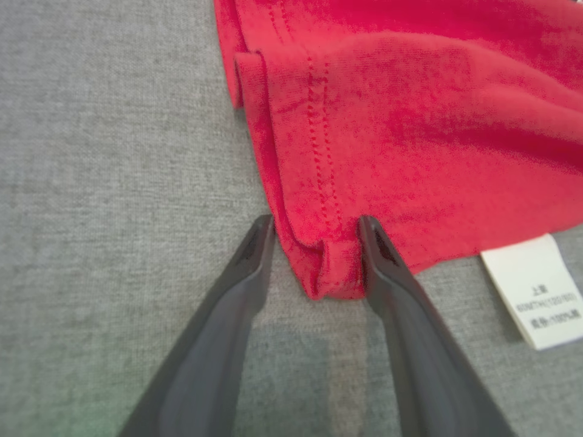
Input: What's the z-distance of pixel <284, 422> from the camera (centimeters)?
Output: 7.6 cm
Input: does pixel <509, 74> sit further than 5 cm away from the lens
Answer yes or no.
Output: Yes
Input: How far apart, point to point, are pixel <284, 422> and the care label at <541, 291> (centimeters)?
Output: 9.1 cm
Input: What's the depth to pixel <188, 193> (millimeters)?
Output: 87 mm
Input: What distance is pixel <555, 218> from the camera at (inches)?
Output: 4.1 in
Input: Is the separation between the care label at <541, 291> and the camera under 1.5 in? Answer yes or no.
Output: No
